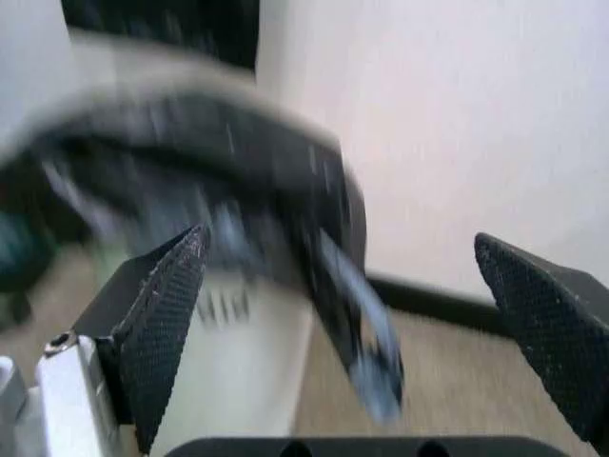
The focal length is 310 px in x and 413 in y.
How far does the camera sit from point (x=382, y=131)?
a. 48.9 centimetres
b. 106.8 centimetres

a.

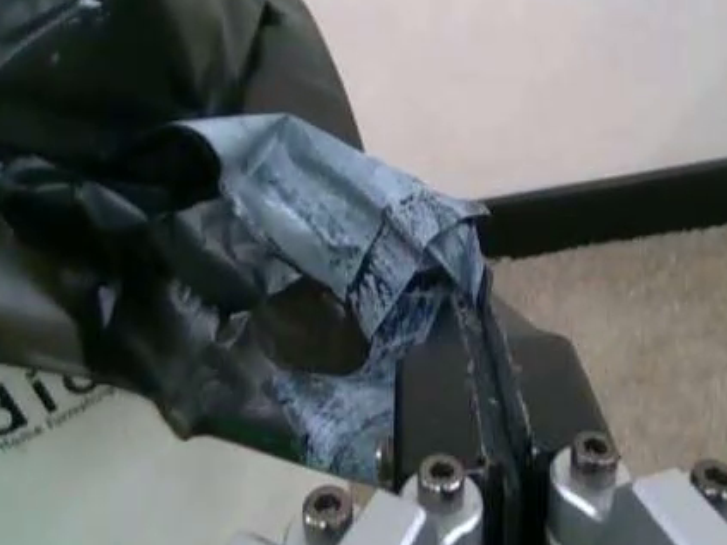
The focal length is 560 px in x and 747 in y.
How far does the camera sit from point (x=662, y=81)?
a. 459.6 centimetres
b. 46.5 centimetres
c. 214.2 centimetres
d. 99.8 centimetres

b.

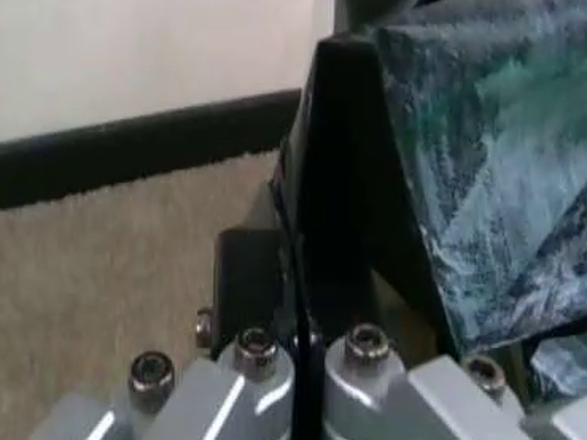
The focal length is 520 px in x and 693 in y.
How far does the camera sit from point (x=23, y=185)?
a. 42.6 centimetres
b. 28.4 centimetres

a.

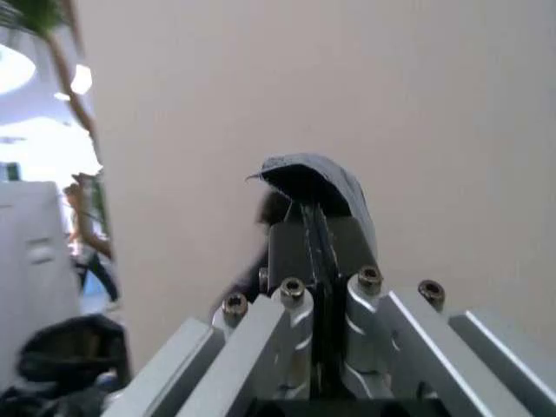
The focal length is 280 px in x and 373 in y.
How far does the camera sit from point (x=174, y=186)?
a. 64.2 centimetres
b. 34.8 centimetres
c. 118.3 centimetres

a.

